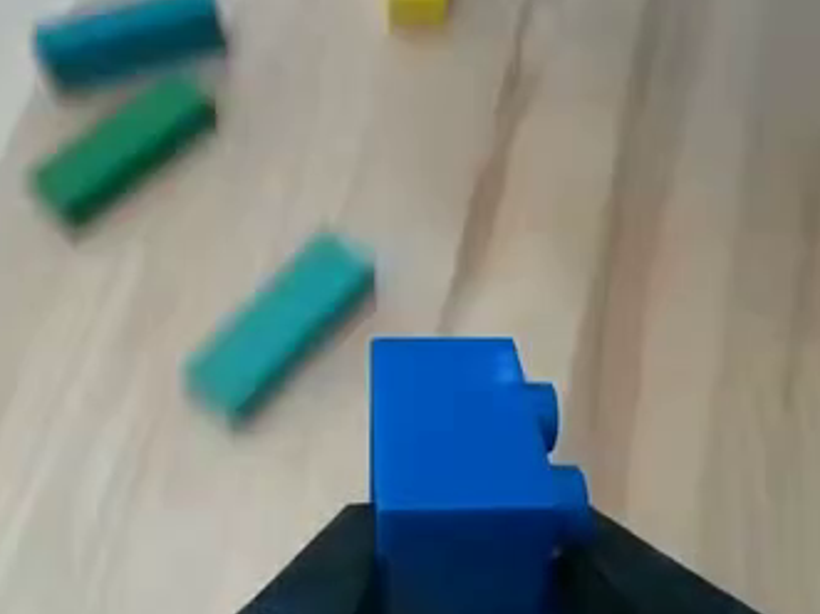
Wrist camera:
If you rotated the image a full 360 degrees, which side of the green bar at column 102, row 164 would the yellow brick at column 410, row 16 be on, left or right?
Right
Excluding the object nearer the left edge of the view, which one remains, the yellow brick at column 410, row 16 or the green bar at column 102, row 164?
The yellow brick
